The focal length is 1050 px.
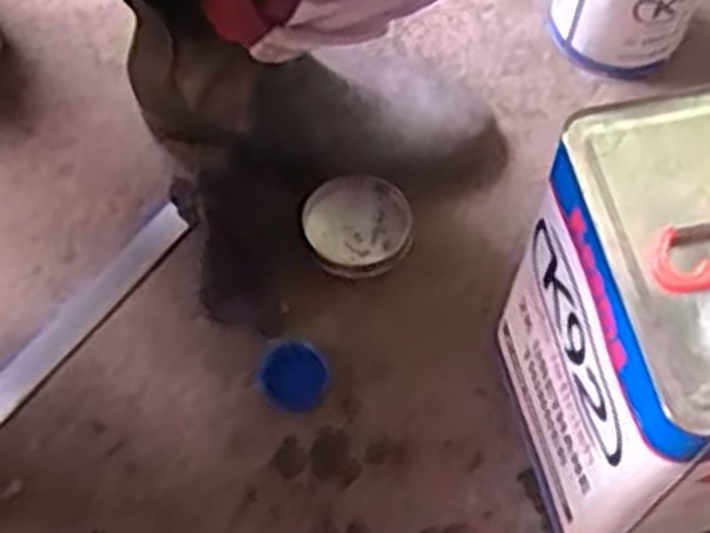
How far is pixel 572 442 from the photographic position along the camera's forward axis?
56.9 centimetres

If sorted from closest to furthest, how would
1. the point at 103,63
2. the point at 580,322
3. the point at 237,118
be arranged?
the point at 580,322 → the point at 237,118 → the point at 103,63

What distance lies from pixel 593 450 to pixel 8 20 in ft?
1.914

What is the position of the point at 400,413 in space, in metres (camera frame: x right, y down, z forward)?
(0.030, 0.097, 0.690)

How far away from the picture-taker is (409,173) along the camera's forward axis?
2.443 ft

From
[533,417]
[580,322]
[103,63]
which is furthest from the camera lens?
[103,63]

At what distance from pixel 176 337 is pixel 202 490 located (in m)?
0.107

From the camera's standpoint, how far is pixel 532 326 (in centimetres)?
60.3

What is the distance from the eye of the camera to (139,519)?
660 mm

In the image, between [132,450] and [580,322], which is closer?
[580,322]

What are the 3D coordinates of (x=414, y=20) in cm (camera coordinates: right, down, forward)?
(4.8, -19.9, 84.4)

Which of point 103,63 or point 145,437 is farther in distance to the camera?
point 103,63

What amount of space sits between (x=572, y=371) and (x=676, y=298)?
10.0 centimetres

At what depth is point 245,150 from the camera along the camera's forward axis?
29.64 inches

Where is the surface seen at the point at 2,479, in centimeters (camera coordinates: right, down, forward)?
(-22.5, 13.6, 67.0)

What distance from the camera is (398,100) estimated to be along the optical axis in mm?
761

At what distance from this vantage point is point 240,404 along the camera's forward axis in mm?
692

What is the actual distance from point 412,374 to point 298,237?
0.127 m

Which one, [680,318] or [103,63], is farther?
[103,63]

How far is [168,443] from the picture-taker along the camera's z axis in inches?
26.80

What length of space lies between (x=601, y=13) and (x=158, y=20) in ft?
1.068

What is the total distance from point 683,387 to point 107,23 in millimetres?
597

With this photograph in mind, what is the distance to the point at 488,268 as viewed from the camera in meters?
0.740
